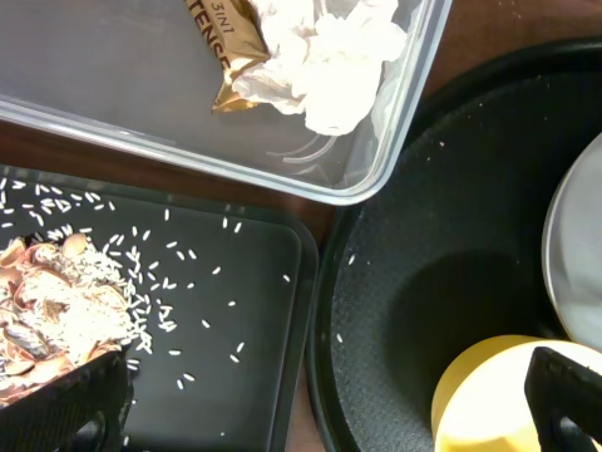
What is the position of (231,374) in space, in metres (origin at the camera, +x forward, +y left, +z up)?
(0.260, 0.043, -0.094)

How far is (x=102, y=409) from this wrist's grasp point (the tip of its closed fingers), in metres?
0.048

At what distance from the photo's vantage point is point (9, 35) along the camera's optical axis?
0.250 metres

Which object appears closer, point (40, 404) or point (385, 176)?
point (40, 404)

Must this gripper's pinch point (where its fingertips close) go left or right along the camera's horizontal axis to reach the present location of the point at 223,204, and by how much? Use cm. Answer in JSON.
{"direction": "left", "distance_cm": 5.3}

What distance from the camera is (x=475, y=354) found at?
233mm

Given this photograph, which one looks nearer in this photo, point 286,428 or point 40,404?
point 40,404

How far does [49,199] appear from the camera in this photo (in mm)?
256

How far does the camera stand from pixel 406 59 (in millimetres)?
152

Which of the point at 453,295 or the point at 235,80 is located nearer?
the point at 235,80

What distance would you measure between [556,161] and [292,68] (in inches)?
6.97

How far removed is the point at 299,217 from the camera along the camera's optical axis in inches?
10.07

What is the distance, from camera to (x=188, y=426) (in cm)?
26.3

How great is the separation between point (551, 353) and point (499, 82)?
20.6 cm

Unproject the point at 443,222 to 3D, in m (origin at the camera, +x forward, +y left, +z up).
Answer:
(0.252, -0.090, 0.002)

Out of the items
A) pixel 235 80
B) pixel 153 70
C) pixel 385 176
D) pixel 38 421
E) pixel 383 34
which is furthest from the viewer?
pixel 153 70

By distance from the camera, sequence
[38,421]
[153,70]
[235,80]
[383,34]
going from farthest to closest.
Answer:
[153,70] > [235,80] > [383,34] > [38,421]

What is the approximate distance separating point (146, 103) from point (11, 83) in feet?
0.259

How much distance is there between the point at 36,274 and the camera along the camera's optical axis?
249 millimetres

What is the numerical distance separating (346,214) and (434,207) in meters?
0.057

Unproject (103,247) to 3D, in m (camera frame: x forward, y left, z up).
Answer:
(0.257, 0.120, -0.013)

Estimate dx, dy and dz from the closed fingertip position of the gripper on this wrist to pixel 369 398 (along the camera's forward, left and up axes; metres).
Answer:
(0.165, -0.038, -0.078)

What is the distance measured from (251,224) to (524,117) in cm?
18.4

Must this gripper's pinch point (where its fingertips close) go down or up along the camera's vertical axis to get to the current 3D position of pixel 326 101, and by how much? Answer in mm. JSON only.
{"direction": "up", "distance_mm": 95}

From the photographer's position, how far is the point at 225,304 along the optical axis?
0.845ft

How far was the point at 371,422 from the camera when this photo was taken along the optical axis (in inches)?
10.27

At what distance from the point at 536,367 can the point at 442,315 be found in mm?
173
